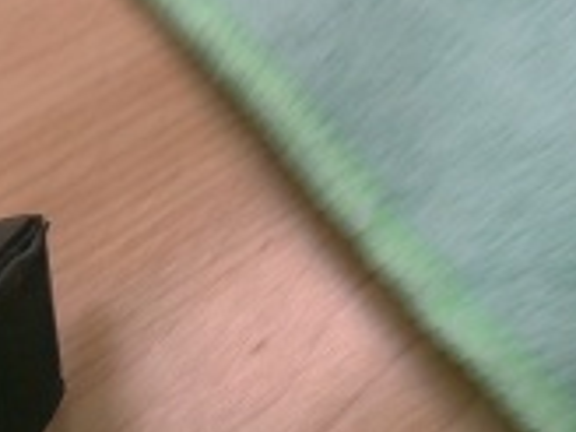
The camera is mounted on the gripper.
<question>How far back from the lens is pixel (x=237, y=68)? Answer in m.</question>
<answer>0.128 m</answer>
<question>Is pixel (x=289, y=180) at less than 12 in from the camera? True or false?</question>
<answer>true</answer>
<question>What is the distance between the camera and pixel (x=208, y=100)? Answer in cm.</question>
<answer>12.5 cm</answer>
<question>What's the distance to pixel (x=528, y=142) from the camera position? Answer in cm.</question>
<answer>12.0 cm</answer>
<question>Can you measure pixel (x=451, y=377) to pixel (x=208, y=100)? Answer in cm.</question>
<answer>5.8 cm</answer>
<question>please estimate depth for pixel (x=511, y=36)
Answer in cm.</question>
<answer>12.9 cm</answer>
